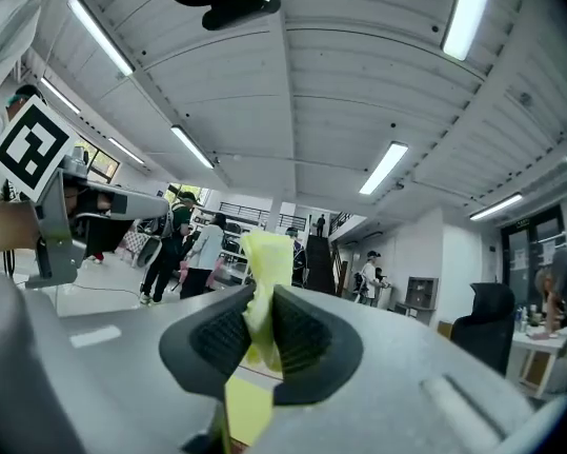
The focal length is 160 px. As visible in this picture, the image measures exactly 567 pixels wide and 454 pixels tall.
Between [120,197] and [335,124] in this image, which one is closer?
[120,197]

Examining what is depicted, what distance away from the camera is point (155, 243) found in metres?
1.60

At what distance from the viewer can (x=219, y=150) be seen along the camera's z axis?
2.69 meters

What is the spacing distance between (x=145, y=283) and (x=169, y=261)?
1.687ft

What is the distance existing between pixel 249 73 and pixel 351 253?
5.68m

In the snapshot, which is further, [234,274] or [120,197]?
[234,274]

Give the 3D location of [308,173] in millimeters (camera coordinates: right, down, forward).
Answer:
(496, -1016, 2913)

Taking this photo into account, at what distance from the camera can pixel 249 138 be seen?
7.350ft

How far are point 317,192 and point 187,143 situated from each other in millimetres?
2837

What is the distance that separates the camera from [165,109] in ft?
5.21

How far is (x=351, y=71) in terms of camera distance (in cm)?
100.5

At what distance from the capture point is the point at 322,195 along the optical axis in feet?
12.15

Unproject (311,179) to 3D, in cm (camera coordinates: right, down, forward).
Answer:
(58.9, -95.2, 311.8)

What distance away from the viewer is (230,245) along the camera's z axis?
340.5cm

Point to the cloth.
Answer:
(267, 263)

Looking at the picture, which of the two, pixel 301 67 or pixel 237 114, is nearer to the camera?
pixel 301 67

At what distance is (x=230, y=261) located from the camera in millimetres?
3817

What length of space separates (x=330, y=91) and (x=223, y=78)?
120.6 centimetres
